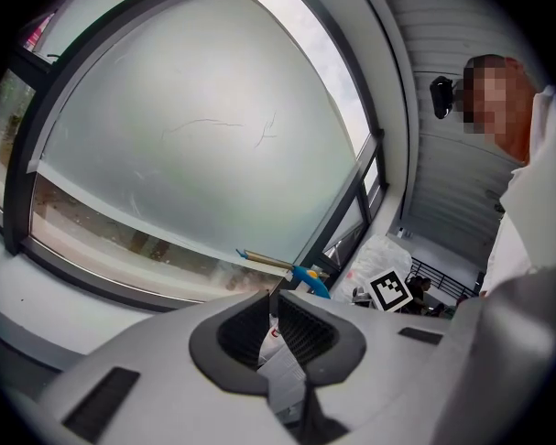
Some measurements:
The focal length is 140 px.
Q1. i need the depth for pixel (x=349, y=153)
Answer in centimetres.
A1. 106.5 cm

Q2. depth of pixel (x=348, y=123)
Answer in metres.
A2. 0.992 m

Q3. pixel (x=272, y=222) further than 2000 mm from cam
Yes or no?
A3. no

